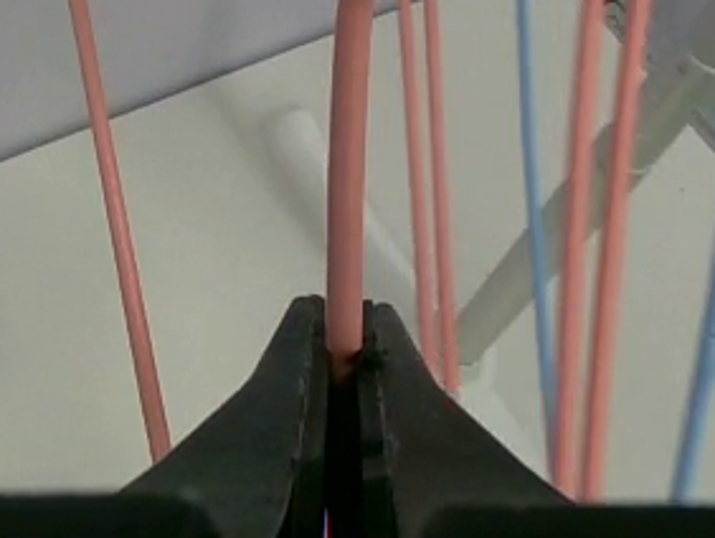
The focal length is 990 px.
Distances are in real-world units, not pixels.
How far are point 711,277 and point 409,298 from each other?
218mm

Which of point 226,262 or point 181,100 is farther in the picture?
point 181,100

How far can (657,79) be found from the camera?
0.323 meters

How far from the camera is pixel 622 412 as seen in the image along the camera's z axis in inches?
23.98

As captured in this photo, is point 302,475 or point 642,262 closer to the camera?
point 302,475

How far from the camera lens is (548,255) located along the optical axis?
1.438 feet

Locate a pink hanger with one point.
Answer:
[353,112]

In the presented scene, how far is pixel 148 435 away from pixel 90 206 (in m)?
0.142

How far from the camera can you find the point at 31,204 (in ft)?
1.877

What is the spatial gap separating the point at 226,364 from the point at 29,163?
16.9 cm

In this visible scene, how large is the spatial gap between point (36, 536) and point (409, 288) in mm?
552

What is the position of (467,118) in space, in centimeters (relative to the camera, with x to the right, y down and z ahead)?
(7.6, -10.5, 68.1)

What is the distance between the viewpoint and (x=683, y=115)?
330 mm

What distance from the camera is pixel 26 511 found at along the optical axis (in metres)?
0.035

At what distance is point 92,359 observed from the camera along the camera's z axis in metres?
0.542

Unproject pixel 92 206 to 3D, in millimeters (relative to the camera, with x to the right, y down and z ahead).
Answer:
(-156, -37, 581)

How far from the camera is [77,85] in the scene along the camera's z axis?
561mm
